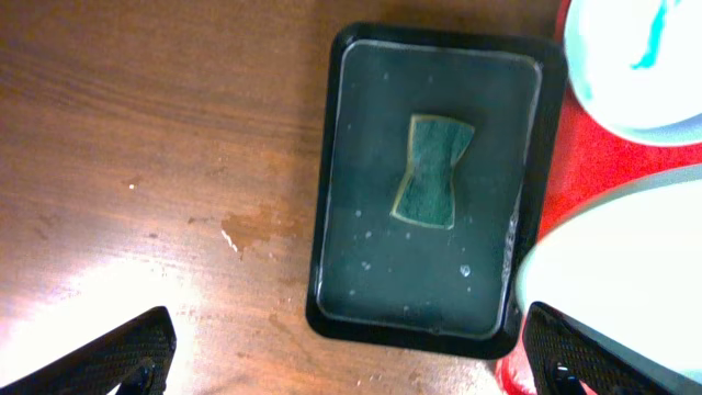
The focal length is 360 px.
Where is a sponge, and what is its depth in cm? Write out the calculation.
Pixel: (433, 170)
Endpoints: (420, 225), (444, 116)
Size in pixels = sqrt((444 - 420)^2 + (225 - 116)^2) = 112 px
Physical size: about 10.2 cm
Distance from the camera = focal length * physical size / size in pixels = 360 * 10.2 / 112 = 32.8 cm
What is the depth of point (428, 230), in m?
0.33
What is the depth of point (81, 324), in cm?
37.8
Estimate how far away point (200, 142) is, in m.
0.35
